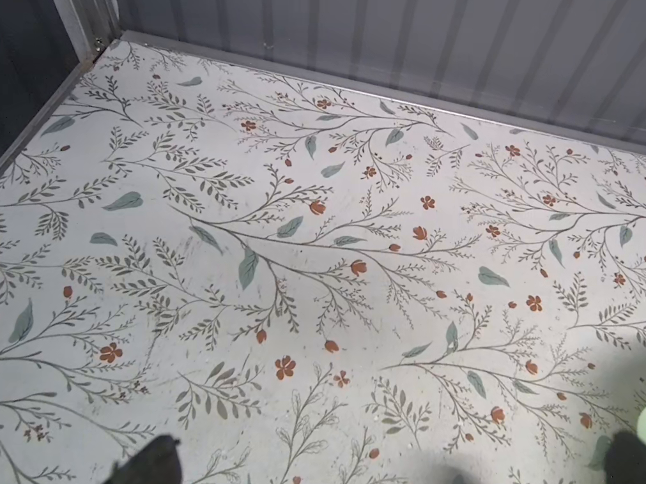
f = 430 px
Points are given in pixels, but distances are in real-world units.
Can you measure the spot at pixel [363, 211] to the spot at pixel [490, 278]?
5.5 in

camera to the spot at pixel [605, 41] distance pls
17.7 in

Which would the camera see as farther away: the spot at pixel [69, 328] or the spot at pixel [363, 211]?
the spot at pixel [363, 211]

